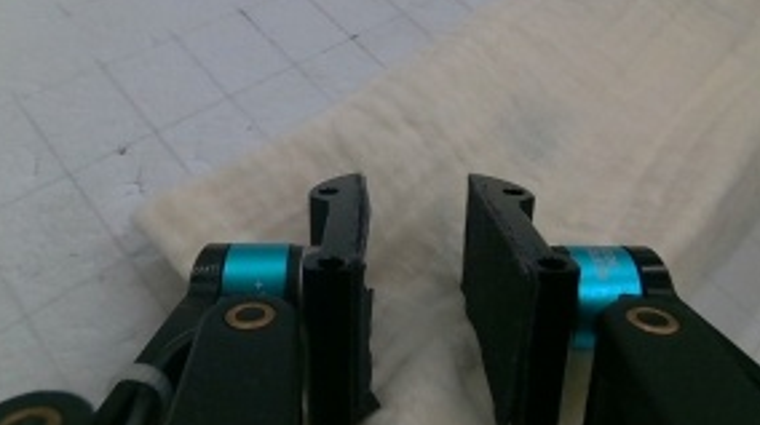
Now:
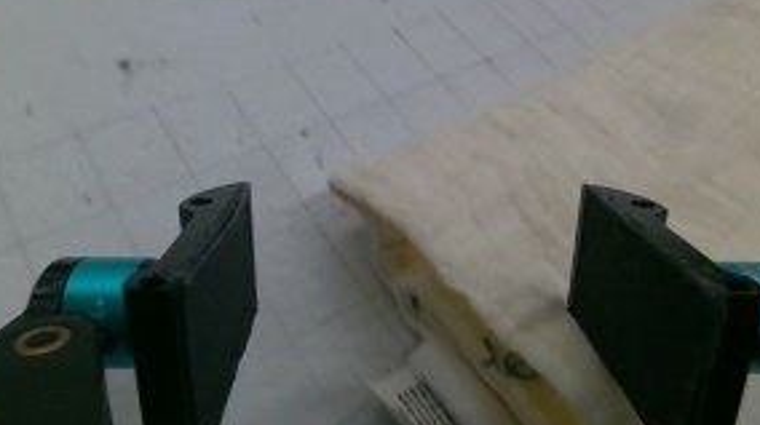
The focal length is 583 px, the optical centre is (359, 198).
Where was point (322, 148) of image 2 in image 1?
[144, 167]
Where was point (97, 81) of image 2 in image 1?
out of view
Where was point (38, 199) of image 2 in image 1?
out of view
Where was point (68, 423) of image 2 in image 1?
on the gripper
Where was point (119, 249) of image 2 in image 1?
out of view
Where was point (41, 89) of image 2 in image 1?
out of view
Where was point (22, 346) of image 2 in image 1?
on the gripper
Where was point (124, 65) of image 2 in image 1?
out of view
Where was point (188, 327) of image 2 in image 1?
on the gripper
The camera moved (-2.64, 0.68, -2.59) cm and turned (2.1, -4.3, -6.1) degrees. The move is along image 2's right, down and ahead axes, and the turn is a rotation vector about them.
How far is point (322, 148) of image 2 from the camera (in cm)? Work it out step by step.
In image 1: (144, 167)
Lens distortion: small
Corrected for the turn = (144, 167) rotated by (-2.1, 4.3, 6.1) degrees = (196, 169)
Parallax in x = 196 - 322 = -126 px
Pixels from centre = 196 - 359 = -163 px
Depth = (focal length × move right - pixels from centre × move ahead) / parallax = (583 × (-2.64) - (-163) × (-2.59)) / (-126) = (-1539.12 - 422.17) / (-126) = -1961.29 / (-126) = 15.6 cm
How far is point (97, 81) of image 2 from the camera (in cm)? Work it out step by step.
In image 1: out of view, so can't triangulate
Estimated depth ≈ 15.4 cm
